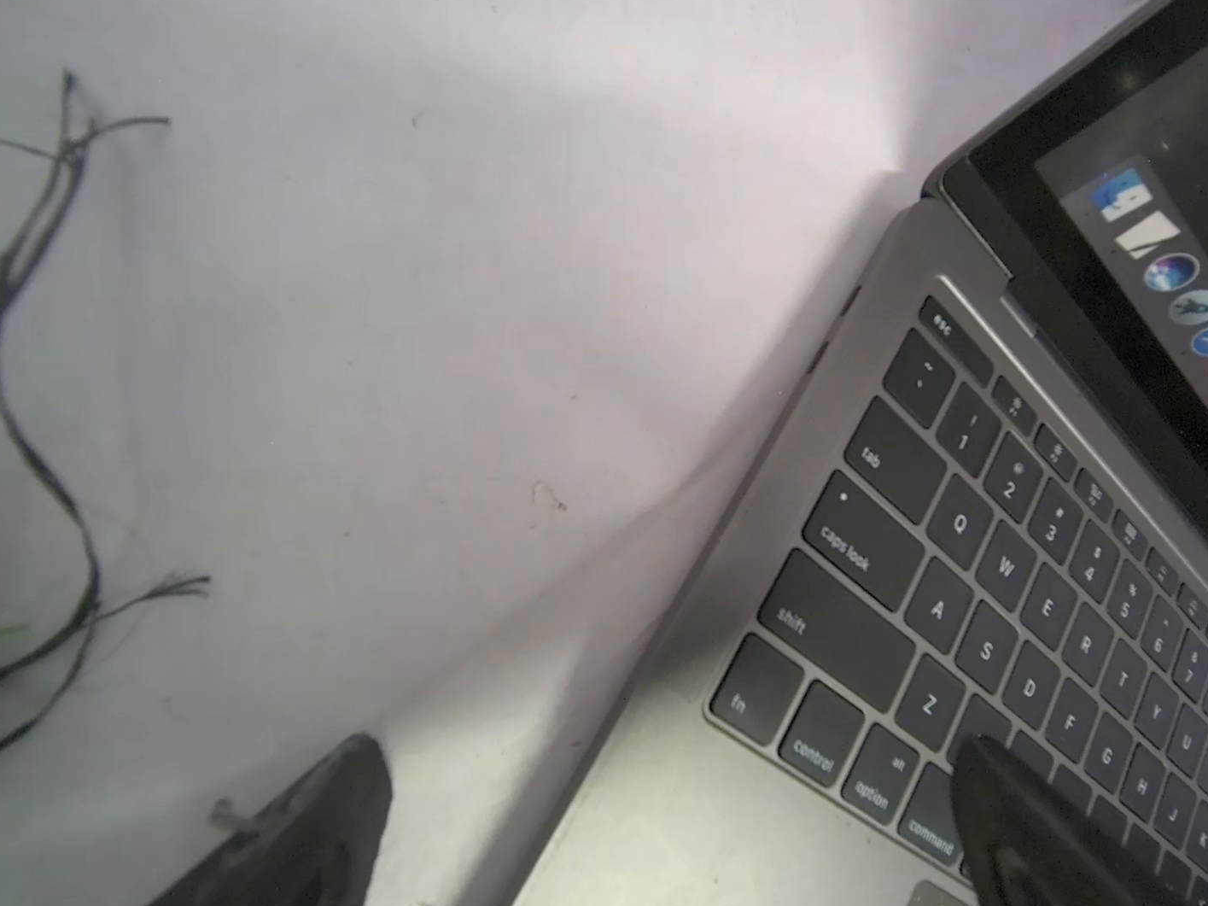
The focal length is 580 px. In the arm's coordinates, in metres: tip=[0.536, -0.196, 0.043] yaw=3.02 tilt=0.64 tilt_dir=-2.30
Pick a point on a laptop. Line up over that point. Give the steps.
Laptop: at (1115, 524)
Spot straight below the gripper: (639, 723)
Error right in the picture ~ 0.140 m
Error up in the picture ~ 0.032 m
Picture right, in the arm's axes = (cos(yaw), sin(yaw)) = (cos(3.02), sin(3.02)) = (-0.993, 0.121)
Picture up, in the arm's axes = (-sin(yaw), cos(yaw)) = (-0.121, -0.993)
Move = error right * picture right + error up * picture up = 0.140 * (-0.993, 0.121) + 0.032 * (-0.121, -0.993) = (-0.143, -0.015) m
New position = tip + move = (0.536, -0.196) + (-0.143, -0.015) = (0.393, -0.211) m
Length of the move = sqrt((-0.143)**2 + (-0.015)**2) = 0.144 m
Lined up already (within 0.02 m)? 0.144 >= 0.02, so no
